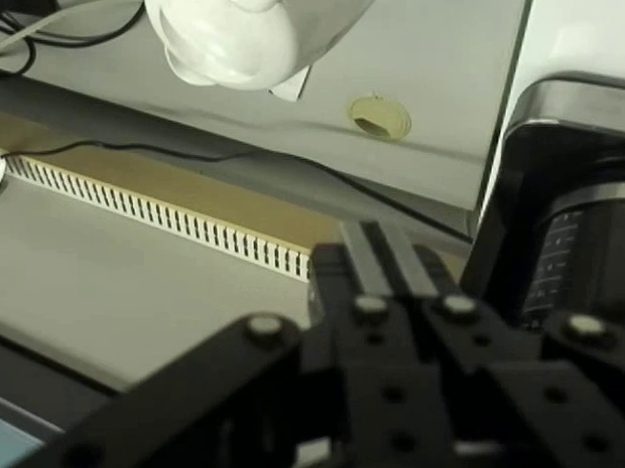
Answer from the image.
What's the depth to the point at (473, 94)?
I'd say 73.1 cm.
What's the depth to the point at (27, 81)?
I'd say 103.5 cm.
What's the depth to the point at (596, 131)?
I'd say 44.6 cm.
